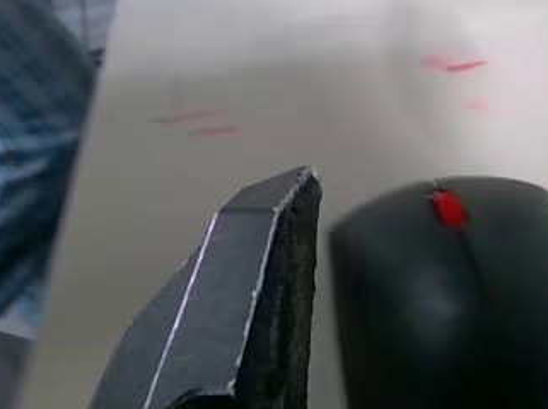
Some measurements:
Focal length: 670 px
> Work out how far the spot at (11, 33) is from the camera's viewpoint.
57.5 centimeters
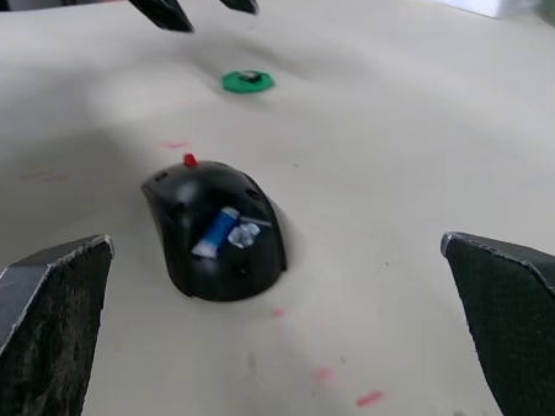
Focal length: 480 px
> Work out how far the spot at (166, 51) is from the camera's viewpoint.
51.2 centimeters
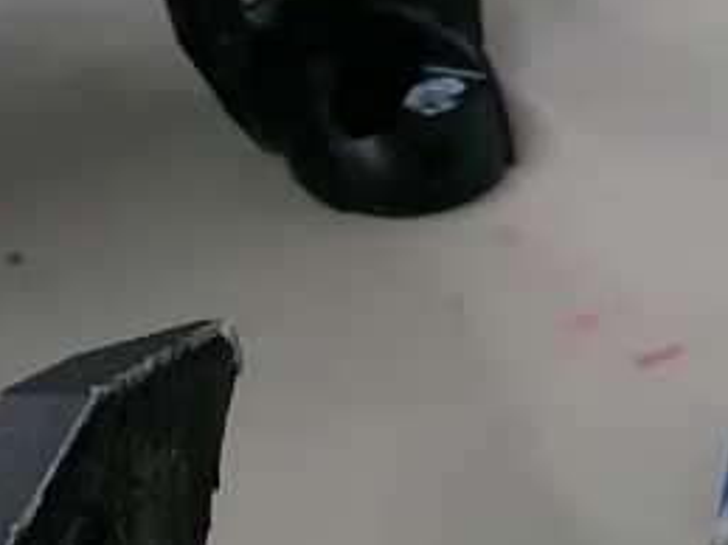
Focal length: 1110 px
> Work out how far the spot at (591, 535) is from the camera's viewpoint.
19.1 centimeters
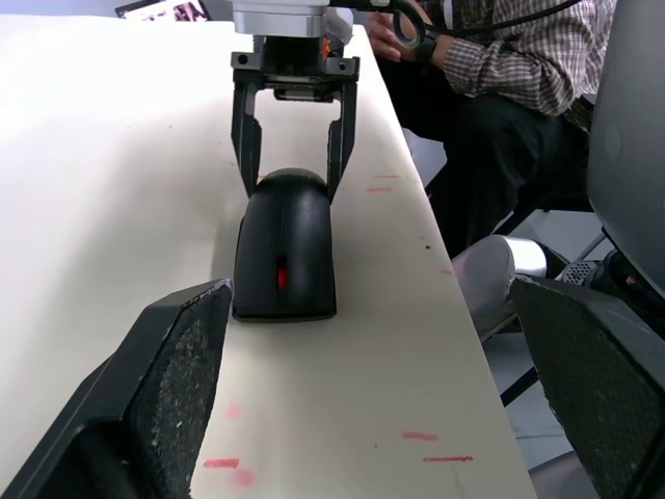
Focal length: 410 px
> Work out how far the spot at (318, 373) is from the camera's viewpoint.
20.8 centimeters
